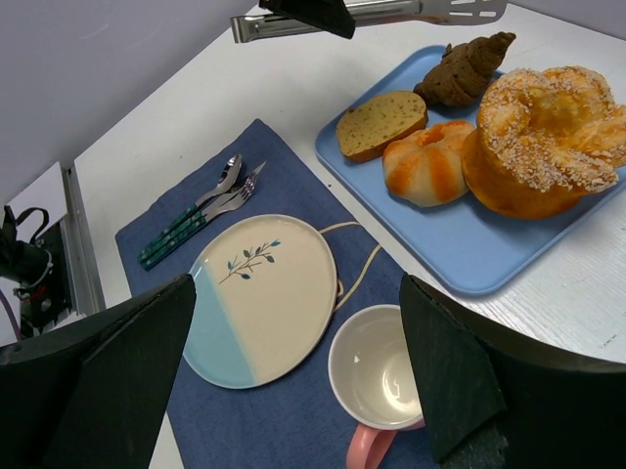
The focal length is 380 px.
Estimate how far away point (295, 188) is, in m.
0.498
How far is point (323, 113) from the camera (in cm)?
55.1
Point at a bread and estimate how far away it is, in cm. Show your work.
Pixel: (392, 114)
Edges: (339, 145), (423, 103)
Apparent size = √((423 - 339)² + (145 - 103)²) = 94 px
Actual size ≈ 11.0 cm
Depth = focal length × actual size / apparent size = 380 × 11.0 / 94 = 44.5 cm
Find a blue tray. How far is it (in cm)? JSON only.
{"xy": [474, 248], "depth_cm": 37.0}
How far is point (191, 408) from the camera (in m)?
0.413
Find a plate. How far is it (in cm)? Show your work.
Pixel: (266, 276)
Edges: (254, 386), (269, 215)
Apparent size = √((269 - 254)² + (386 - 215)²) = 172 px
Actual size ≈ 20.5 cm
Depth = focal length × actual size / apparent size = 380 × 20.5 / 172 = 45.3 cm
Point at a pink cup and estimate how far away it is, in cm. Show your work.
Pixel: (370, 373)
Edges: (358, 311), (386, 450)
Apparent size = √((386 - 358)² + (450 - 311)²) = 142 px
Actual size ≈ 10.3 cm
Depth = focal length × actual size / apparent size = 380 × 10.3 / 142 = 27.6 cm
